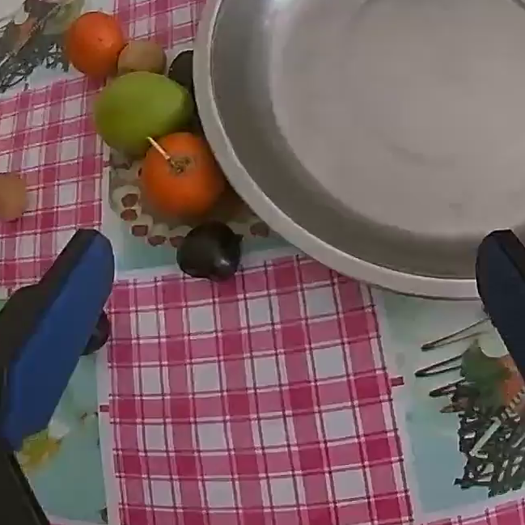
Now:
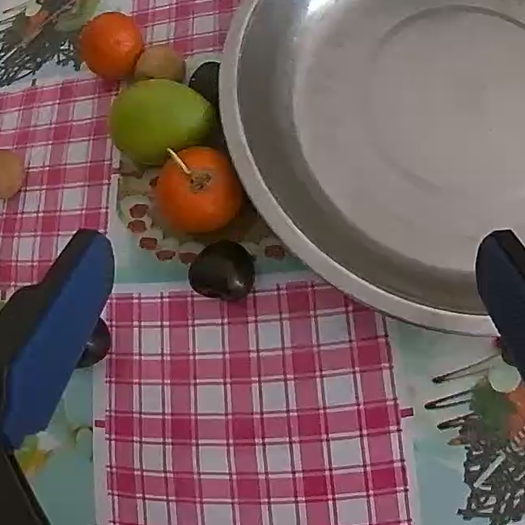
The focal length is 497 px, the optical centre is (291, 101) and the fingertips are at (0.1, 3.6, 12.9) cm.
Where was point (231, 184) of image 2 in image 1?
[210, 166]
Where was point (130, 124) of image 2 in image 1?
[112, 117]
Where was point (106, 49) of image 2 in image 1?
[90, 48]
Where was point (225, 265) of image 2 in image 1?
[210, 245]
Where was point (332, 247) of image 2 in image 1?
[312, 222]
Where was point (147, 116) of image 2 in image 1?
[127, 107]
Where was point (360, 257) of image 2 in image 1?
[341, 229]
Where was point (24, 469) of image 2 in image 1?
[28, 465]
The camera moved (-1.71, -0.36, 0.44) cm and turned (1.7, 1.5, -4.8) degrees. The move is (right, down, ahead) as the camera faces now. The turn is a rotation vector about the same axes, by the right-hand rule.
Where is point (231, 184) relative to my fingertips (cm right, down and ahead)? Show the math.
Match in image 1: (210, 166)
Lens distortion: small
Corrected for the turn = (210, 166) rotated by (-1.7, -1.5, 4.8) degrees = (190, 174)
Parallax in x = 190 - 231 = -41 px
Pixels from centre = 190 - 291 = -101 px
Depth = (focal length · move right - pixels from centre · move ahead) / parallax = (497 · (-1.71) - (-101) · 0.44) / (-41) = (-849.87 - (-44.44)) / (-41) = -805.43 / (-41) = 19.6 cm
Right of the camera = (x - centre x) · depth / focal length = (231 - 291) · 19.6 / 497 = -2.4 cm
Down from the camera = (y - centre y) · depth / focal length = (184 - 101) · 19.6 / 497 = 3.3 cm
From the fingertips = (right, down, depth) - fingertips = (-2.4, 3.3, 19.6) - (0.1, 3.6, 12.9) = (-2.5, -0.3, 6.7) cm
Would the fingertips close on that exact spot? no
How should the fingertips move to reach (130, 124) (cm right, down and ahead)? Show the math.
Match in image 1: (112, 117)
Lens distortion: too large to triangulate
Depth by eye ≈ 21.2 cm
Right of the camera ≈ -7.1 cm
Down from the camera ≈ 1.1 cm
From the fingertips = (right, down, depth) - fingertips = (-7.1, 1.1, 21.2) - (0.1, 3.6, 12.9) = (-7.2, -2.5, 8.3) cm
Would the fingertips close on that exact spot? no
